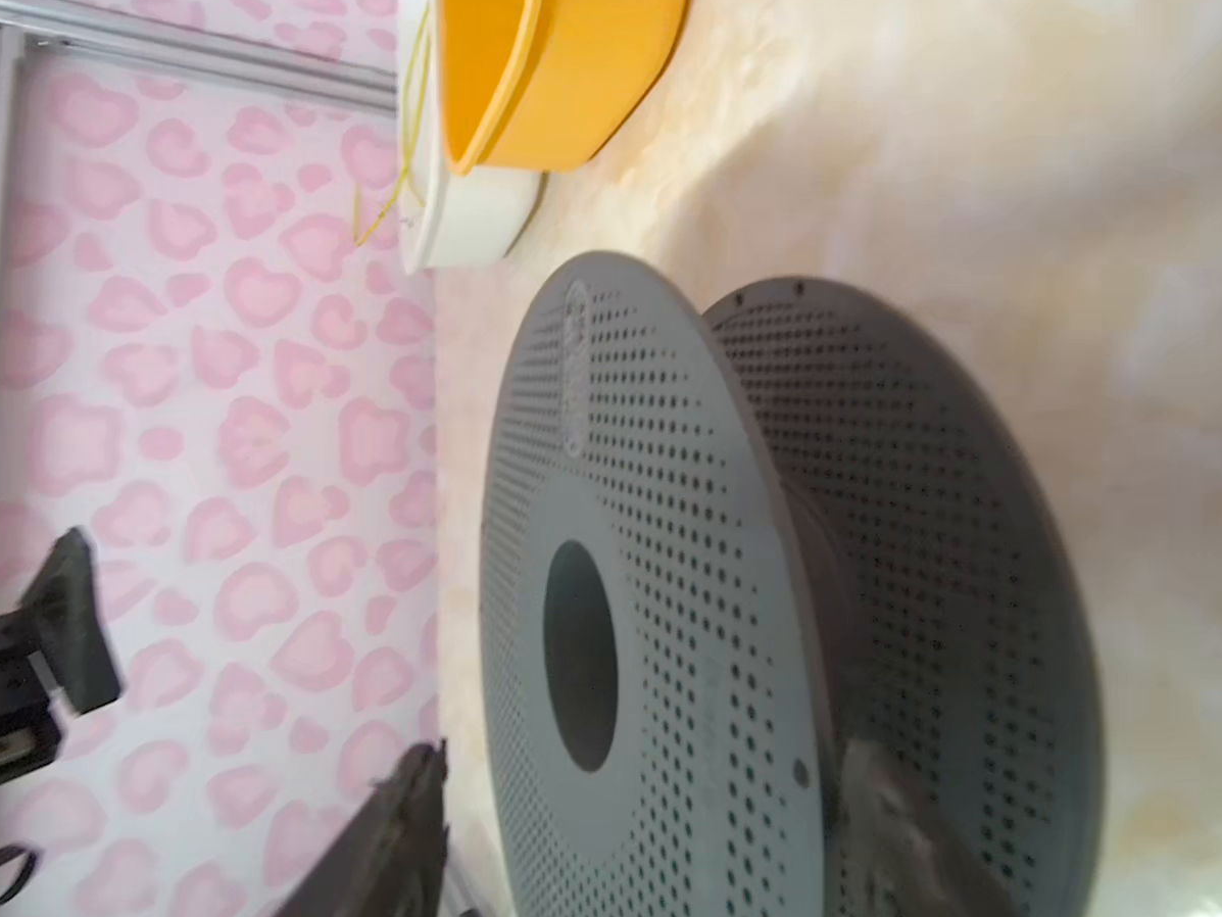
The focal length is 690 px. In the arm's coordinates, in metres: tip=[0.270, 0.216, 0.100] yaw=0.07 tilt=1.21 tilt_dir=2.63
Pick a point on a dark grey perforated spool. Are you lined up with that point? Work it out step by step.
Dark grey perforated spool: pixel (967, 682)
Where the gripper would land, going straight down: (762, 752)
Offset right in the image ~ -0.015 m (measured in the arm's xy plane; from this camera angle, the point appears right of the landing spot)
Offset up in the image ~ -0.003 m
Image right, in the arm's axes = (cos(yaw), sin(yaw)) = (cos(0.07), sin(0.07)) = (0.998, 0.070)
Image up, in the arm's axes = (-sin(yaw), cos(yaw)) = (-0.070, 0.998)
Move = offset right * image right + offset up * image up = -0.015 * (0.998, 0.070) + (-0.003) * (-0.070, 0.998) = (-0.015, -0.004) m
Goal = tip + move = (0.270, 0.216) + (-0.015, -0.004) = (0.255, 0.212) m
Distance to move = sqrt((-0.015)**2 + (-0.004)**2) = 0.016 m
Lined up (within 0.02 m)? 0.016 < 0.02, so yes
